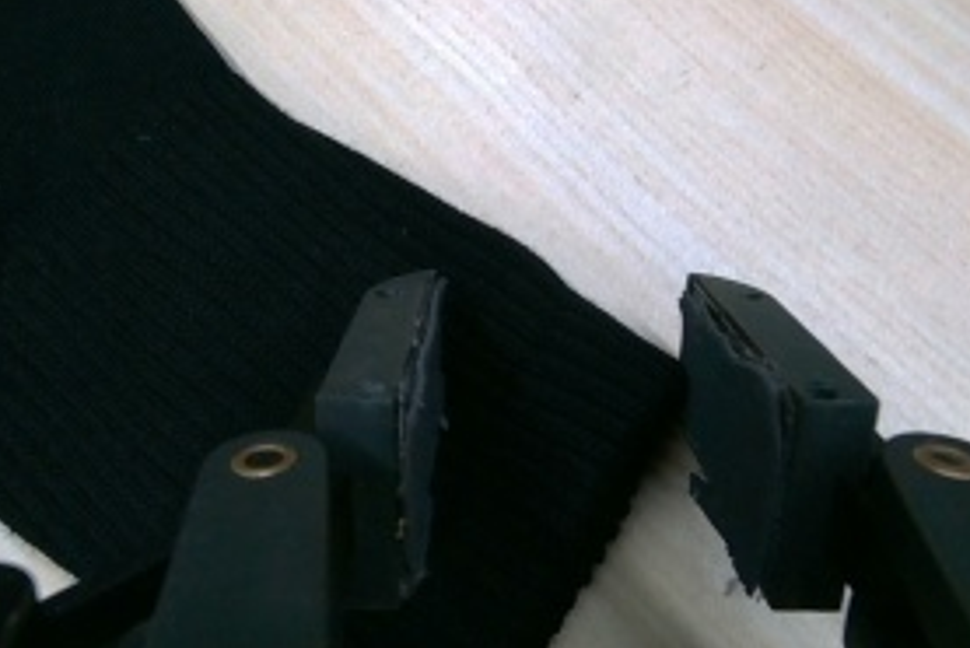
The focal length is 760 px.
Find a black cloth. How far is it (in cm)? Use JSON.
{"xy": [71, 246], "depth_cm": 10.4}
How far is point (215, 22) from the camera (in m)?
0.136
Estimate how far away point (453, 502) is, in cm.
9.1
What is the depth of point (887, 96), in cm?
12.8
